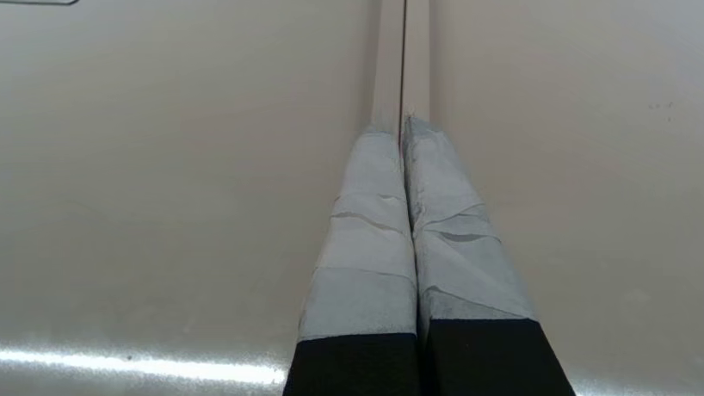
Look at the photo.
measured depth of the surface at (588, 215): 28 centimeters
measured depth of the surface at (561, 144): 30 centimeters
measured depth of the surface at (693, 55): 35 centimeters
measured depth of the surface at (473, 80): 33 centimeters
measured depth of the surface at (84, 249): 26 centimeters
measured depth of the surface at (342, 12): 36 centimeters
